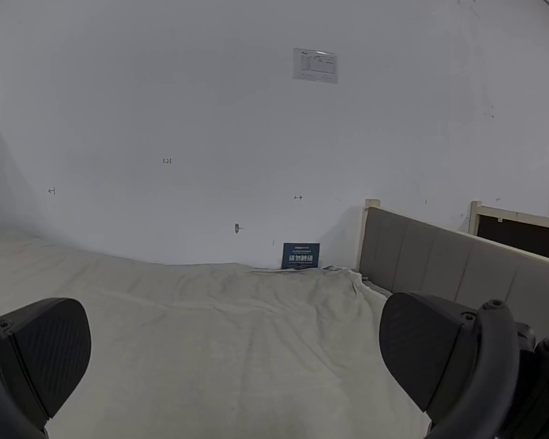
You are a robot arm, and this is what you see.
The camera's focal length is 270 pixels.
Prompt: How far does the camera sit from the point at 69,108 (mm)? A rough figure will do.
Response: 977

Prompt: Which is further into the scene, the point at 84,171 or the point at 179,293?
Response: point at 84,171

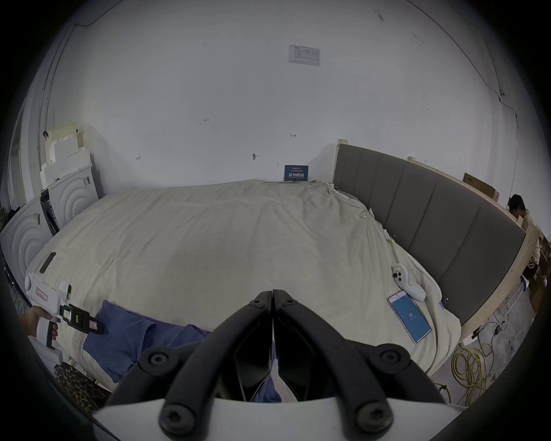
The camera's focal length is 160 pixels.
Prompt: How far does the camera sit from the point at 252,310 (mm)? A rough figure will do.
Response: 78

Prompt: Which is further into the scene, the point at 227,241 or the point at 296,290?
Response: point at 227,241

